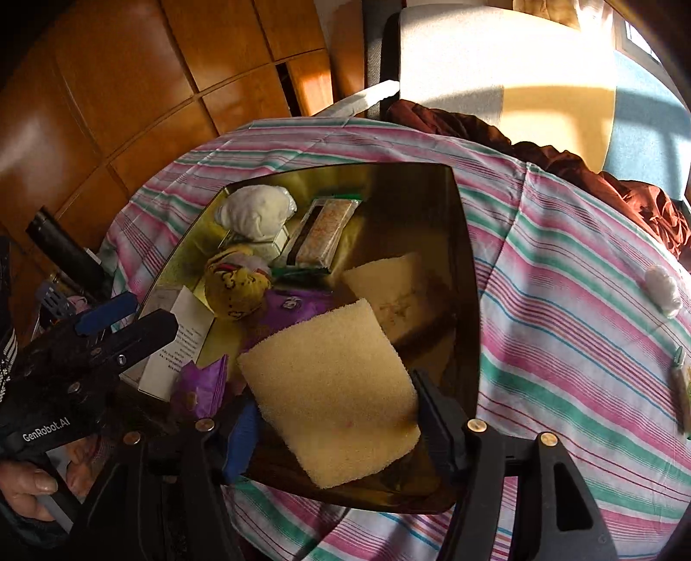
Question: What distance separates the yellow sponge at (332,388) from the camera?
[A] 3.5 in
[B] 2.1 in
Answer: [A]

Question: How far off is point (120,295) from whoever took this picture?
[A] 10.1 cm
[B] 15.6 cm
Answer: [B]

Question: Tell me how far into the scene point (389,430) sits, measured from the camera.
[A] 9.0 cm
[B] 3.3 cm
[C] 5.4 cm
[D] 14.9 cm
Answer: [A]

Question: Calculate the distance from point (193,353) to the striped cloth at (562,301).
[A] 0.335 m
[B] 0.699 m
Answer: [A]

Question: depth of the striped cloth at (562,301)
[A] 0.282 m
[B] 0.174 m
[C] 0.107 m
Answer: [B]

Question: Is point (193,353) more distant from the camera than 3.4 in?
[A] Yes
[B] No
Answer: [A]

